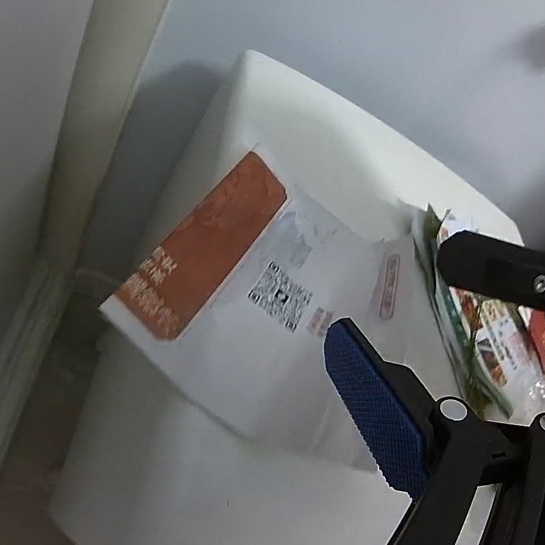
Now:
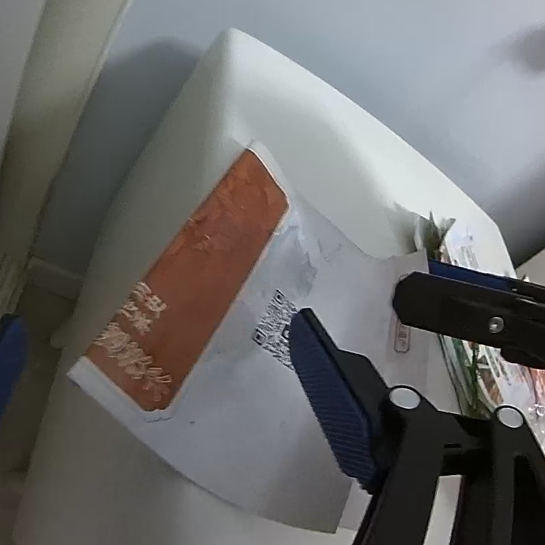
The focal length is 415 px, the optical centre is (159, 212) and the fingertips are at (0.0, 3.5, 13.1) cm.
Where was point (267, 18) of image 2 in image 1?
[281, 37]
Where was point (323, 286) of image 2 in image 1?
[316, 261]
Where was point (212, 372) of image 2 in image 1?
[213, 317]
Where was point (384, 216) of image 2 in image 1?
[383, 208]
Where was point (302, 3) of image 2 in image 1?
[311, 21]
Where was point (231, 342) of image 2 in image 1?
[230, 297]
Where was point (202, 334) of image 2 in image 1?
[206, 289]
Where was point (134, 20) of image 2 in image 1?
[164, 44]
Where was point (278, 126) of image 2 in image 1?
[285, 130]
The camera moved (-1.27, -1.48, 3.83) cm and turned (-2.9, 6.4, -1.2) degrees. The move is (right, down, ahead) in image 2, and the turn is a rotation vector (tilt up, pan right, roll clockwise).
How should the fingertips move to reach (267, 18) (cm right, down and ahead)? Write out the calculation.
Match in image 1: (281, 37)
Lens distortion: significant, but it mostly cancels in the depth
Without the rotation = (281, 37) rotated by (2.9, -6.4, 1.2) degrees = (238, 19)
Disparity in x = 238 - 267 = -29 px
Pixels from centre = 238 - 159 = 79 px
Depth = (focal length * move right - pixels from centre * move ahead) / disparity = (415 * (-1.27) - 79 * 3.83) / (-29) = (-527.05 - 302.57) / (-29) = -829.62 / (-29) = 28.6 cm
Right of the camera ~ 8.3 cm
Down from the camera ~ -14.9 cm
Offset = (right, down, depth) - fingertips = (8.3, -14.9, 28.6) - (0.0, 3.5, 13.1) = (8.3, -18.4, 15.5) cm
Would closing now pinch that exact spot? no
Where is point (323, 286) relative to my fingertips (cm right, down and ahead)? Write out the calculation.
Match in image 1: (316, 261)
Lens distortion: significant, but it mostly cancels in the depth
Without the rotation = (316, 261) rotated by (2.9, -6.4, 1.2) degrees = (264, 241)
Disparity in x = 264 - 323 = -59 px
Pixels from centre = 264 - 159 = 105 px
Depth = (focal length * move right - pixels from centre * move ahead) / disparity = (415 * (-1.27) - 105 * 3.83) / (-59) = (-527.05 - 402.15) / (-59) = -929.2 / (-59) = 15.7 cm
Right of the camera ~ 6.6 cm
Down from the camera ~ 3.0 cm
Offset = (right, down, depth) - fingertips = (6.6, 3.0, 15.7) - (0.0, 3.5, 13.1) = (6.6, -0.5, 2.6) cm
Would closing now pinch that exact spot? no
